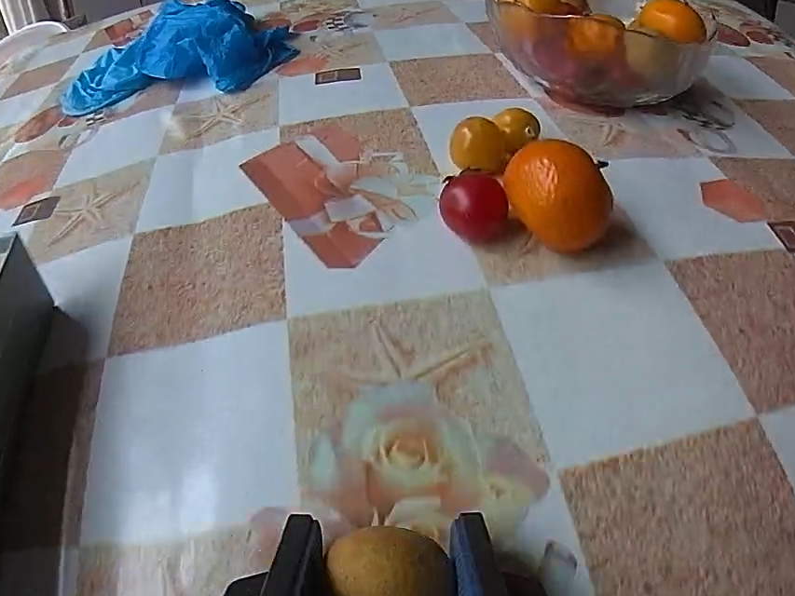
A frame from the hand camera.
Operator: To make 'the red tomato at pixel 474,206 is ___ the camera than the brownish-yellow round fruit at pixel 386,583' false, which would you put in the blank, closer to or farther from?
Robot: closer to
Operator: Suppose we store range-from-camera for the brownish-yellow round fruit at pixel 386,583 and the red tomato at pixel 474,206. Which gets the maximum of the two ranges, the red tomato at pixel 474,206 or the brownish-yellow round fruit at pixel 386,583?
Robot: the red tomato
